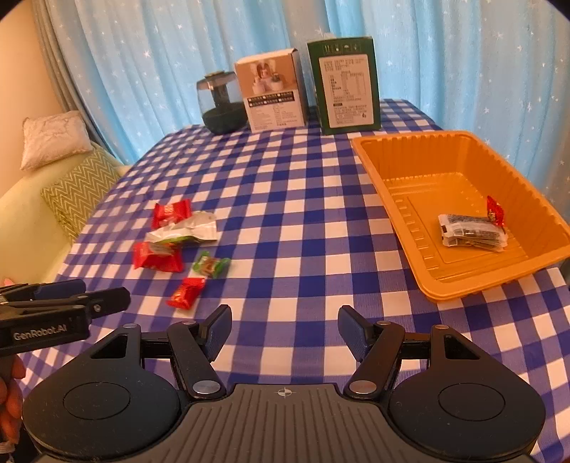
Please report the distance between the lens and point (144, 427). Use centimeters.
Maybe 4.0 cm.

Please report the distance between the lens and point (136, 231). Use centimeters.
Maybe 40.6 cm.

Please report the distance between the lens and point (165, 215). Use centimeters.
Maybe 37.8 cm.

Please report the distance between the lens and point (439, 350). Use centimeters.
Maybe 6.7 cm.

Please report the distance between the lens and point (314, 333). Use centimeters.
Maybe 23.1 cm.

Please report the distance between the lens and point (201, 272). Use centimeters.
Maybe 30.6 cm.

